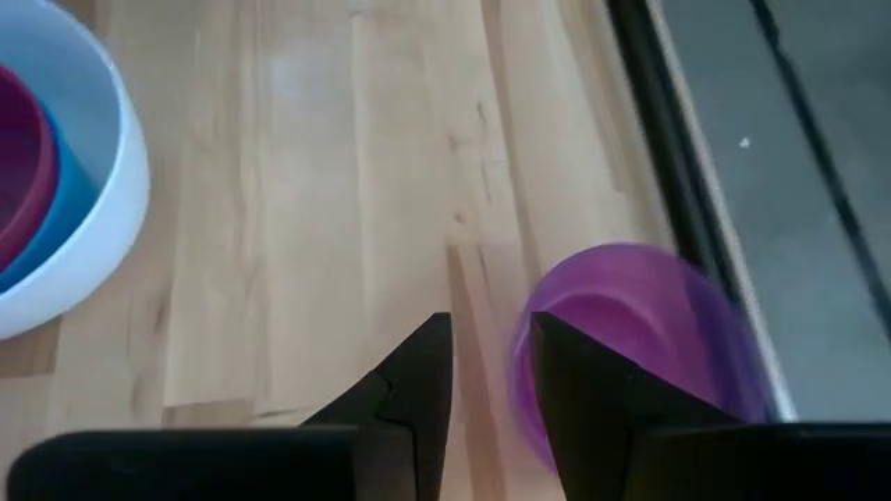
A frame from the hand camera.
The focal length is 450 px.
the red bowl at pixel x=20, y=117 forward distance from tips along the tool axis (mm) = 97
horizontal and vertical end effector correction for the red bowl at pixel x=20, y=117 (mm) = left: 189 / up: 42
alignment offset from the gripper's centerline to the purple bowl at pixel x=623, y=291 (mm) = right: 85 / down: 54
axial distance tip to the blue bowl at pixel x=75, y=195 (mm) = 79
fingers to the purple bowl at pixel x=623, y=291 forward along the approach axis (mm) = 133
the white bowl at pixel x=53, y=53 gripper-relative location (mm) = left: 182 / up: 67 / forward: 113
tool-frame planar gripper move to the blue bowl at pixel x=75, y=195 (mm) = left: 161 / up: 14
